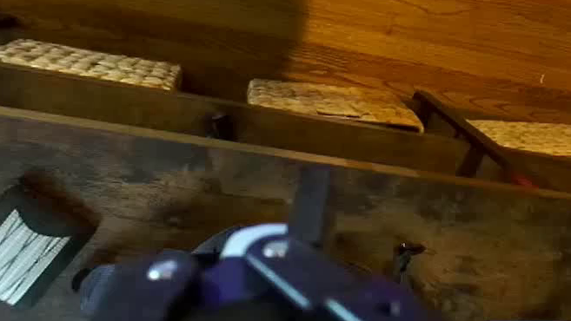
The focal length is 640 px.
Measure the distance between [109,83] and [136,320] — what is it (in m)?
0.944

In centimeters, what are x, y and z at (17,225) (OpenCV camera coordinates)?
(-25.1, 6.1, 66.3)

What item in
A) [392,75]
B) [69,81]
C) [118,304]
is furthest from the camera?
[392,75]

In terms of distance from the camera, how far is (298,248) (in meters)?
0.119

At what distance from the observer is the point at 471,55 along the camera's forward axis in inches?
57.67

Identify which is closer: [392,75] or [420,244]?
[420,244]

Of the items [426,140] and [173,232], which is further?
[426,140]

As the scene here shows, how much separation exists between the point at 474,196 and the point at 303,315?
65.5 centimetres

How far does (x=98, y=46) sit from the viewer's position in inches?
55.71

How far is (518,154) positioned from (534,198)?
0.389 metres

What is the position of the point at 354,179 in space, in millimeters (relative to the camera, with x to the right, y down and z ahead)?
(77, 21, 703)

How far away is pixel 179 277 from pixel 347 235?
0.621 m

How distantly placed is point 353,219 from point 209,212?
0.514ft

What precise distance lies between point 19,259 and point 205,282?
61.4 cm

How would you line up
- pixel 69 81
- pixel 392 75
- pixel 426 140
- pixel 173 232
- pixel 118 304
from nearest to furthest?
pixel 118 304, pixel 173 232, pixel 69 81, pixel 426 140, pixel 392 75

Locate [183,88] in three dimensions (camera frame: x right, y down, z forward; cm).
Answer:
(-21.8, -15.9, 145.3)

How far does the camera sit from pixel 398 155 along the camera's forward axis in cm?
107.7

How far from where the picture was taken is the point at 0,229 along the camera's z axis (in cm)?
66.1

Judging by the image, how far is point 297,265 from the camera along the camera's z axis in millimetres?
113

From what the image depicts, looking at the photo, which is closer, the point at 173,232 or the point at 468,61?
the point at 173,232

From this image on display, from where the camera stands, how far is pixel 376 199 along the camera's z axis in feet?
2.335

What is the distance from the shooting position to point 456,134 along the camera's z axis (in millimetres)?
1211

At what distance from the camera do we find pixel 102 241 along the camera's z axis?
2.320 feet
